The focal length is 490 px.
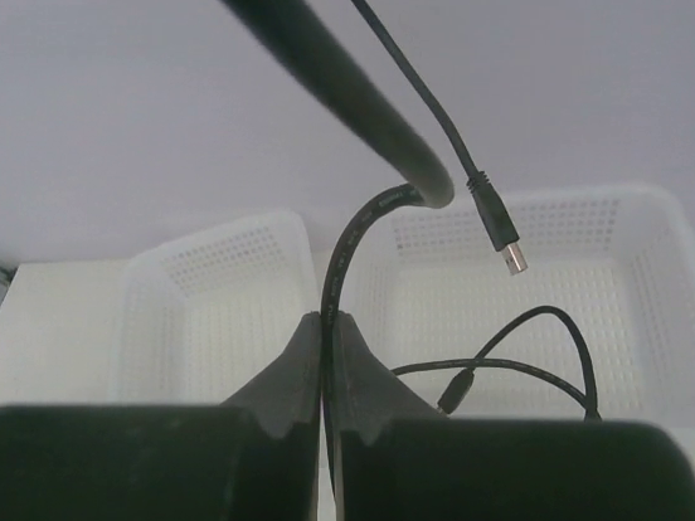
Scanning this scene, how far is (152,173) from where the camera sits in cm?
59.7

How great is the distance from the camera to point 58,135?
55.4 centimetres

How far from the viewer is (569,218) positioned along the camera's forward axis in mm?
574

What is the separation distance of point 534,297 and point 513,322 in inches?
1.68

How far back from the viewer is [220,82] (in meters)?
0.468

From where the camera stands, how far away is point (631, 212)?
549mm

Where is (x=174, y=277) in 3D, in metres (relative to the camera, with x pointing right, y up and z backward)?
(-0.246, -0.024, -0.688)

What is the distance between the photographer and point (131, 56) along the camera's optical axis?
449 millimetres

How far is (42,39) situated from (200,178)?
0.695 ft

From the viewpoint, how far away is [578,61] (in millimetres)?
415

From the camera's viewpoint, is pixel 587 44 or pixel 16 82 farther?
pixel 16 82

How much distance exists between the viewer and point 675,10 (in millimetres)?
373

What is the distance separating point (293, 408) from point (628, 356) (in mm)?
560

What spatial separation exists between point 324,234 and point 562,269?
0.308 m

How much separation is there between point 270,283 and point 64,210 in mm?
316

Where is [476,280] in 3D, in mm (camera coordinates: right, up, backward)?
(163, -25, -628)

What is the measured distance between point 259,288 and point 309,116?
0.293m

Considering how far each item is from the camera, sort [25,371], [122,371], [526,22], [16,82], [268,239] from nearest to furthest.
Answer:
[526,22] → [16,82] → [122,371] → [268,239] → [25,371]

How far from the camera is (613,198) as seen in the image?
54.5 centimetres

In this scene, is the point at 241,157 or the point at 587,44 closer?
the point at 587,44

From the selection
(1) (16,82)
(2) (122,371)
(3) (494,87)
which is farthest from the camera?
(2) (122,371)

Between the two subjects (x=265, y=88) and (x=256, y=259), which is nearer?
(x=265, y=88)

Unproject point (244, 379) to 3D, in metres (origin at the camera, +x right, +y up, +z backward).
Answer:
(-0.135, -0.156, -0.636)
